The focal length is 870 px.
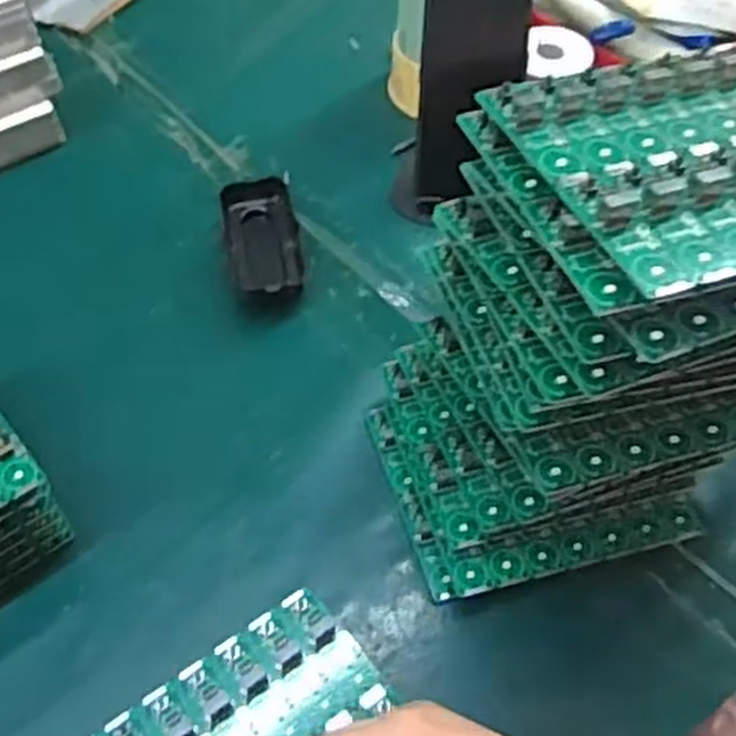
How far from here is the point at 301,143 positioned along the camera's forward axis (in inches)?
28.68

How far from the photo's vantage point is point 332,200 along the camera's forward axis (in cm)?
68.8

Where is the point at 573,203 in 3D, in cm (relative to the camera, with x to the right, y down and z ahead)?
(8.1, -6.4, 36.0)

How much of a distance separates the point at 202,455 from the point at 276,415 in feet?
0.179

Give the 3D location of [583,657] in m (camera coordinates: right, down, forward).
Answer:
(0.121, 0.164, 0.483)

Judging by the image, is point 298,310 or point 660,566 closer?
point 660,566

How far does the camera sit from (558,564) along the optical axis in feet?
1.591

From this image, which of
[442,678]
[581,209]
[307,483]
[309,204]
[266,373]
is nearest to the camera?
[581,209]

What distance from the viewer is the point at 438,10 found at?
0.628 metres

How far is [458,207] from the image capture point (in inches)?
17.18

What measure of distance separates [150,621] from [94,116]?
452mm

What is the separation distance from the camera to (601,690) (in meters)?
0.478

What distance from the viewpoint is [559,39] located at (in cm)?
71.0

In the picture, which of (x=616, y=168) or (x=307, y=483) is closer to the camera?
(x=616, y=168)

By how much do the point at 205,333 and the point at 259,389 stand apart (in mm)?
62

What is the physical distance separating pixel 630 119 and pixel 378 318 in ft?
0.812

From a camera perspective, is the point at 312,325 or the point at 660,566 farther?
the point at 312,325

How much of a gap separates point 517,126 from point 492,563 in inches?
9.15

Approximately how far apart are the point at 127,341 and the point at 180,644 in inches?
8.69

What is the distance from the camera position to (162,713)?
16.03 inches

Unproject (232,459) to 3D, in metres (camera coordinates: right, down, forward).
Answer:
(-0.085, 0.057, 0.535)

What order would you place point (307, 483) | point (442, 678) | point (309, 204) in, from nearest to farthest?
1. point (442, 678)
2. point (307, 483)
3. point (309, 204)

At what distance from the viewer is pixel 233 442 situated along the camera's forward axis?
0.543 metres
